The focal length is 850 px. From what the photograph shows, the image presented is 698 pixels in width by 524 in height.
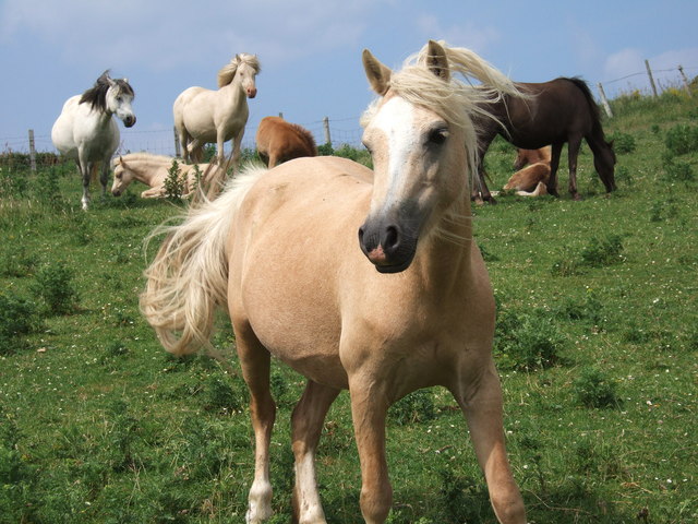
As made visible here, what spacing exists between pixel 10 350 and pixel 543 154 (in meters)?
13.0

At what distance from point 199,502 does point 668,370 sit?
12.3 feet

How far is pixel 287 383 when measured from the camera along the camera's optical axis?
6816 mm

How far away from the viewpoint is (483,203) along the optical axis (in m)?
14.6

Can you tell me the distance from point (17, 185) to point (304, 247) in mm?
12002

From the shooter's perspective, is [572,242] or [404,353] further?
[572,242]

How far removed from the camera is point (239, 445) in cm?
569

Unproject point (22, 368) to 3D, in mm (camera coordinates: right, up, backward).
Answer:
(-2883, -939, -7547)

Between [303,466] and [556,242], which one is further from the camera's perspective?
[556,242]

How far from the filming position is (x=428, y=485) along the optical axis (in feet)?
16.0

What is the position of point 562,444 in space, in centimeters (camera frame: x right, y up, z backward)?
(132, -113, -529)

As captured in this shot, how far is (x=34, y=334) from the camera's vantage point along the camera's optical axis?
854 cm

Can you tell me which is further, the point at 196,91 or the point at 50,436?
the point at 196,91

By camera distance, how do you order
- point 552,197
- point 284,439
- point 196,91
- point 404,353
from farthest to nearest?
1. point 196,91
2. point 552,197
3. point 284,439
4. point 404,353

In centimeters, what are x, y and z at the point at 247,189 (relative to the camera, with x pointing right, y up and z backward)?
(-65, 46, -547)

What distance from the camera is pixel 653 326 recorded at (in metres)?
7.48

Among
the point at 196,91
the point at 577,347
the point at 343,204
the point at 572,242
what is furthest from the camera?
the point at 196,91

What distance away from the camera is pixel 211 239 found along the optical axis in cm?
557

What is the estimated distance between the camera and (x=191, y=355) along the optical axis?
7.54 metres

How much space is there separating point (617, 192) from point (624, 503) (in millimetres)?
10823

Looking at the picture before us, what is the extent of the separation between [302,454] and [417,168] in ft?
7.04

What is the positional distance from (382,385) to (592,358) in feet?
12.7

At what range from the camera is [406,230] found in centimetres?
300
